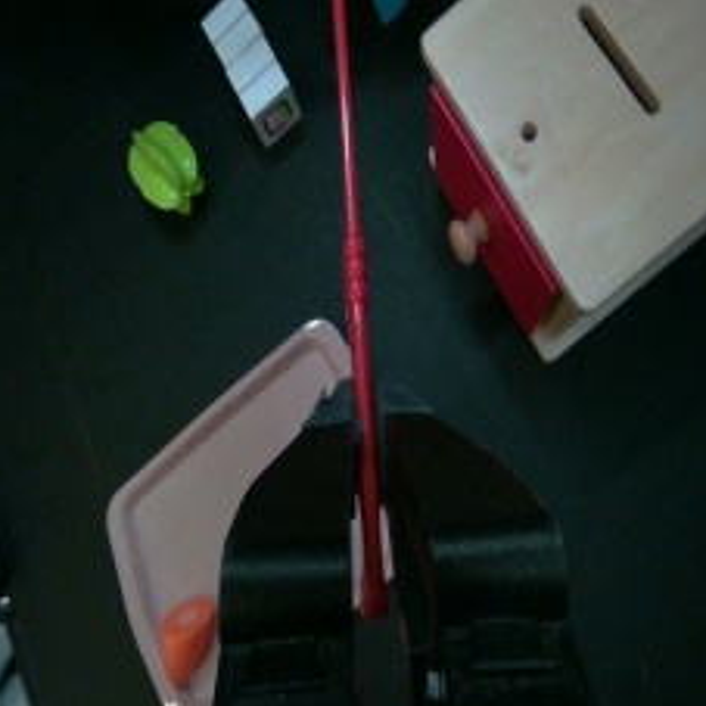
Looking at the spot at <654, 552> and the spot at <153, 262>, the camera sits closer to the spot at <654, 552>.
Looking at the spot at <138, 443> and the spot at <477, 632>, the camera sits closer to the spot at <477, 632>.
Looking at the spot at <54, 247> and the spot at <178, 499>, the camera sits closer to the spot at <178, 499>.
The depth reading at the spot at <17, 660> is 39 centimeters.
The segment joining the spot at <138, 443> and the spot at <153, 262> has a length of 12 centimeters.
